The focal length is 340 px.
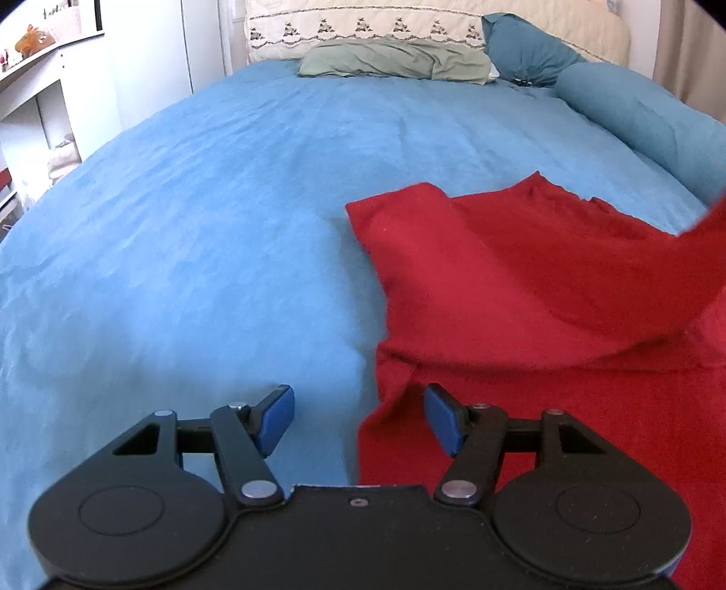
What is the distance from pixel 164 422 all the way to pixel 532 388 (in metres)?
0.156

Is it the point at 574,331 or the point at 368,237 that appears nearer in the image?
the point at 574,331

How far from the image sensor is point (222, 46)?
1118mm

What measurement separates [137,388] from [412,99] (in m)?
0.700

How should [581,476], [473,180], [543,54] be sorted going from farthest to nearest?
[543,54] → [473,180] → [581,476]

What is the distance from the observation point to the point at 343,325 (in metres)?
0.184

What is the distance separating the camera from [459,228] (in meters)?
0.216

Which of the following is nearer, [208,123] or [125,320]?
[125,320]

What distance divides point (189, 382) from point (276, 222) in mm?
148

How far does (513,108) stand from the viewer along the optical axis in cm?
60.4

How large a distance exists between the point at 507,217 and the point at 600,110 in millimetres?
774

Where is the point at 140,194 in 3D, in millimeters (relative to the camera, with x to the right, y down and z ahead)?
(-246, -138, 301)

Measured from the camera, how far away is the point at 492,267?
19.5cm

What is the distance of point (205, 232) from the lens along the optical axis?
246 millimetres

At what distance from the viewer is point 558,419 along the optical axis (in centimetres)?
8.8

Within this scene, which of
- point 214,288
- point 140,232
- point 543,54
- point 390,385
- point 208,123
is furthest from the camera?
point 543,54

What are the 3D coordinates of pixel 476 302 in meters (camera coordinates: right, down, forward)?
(0.062, -0.008, 0.176)

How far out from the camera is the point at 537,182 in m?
0.302

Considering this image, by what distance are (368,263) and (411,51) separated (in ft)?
3.322

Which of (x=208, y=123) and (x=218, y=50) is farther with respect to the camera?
(x=218, y=50)

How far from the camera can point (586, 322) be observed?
16.9 centimetres

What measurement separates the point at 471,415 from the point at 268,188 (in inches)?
10.85

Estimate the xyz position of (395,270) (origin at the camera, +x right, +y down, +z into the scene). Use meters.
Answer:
(0.020, -0.027, 0.195)
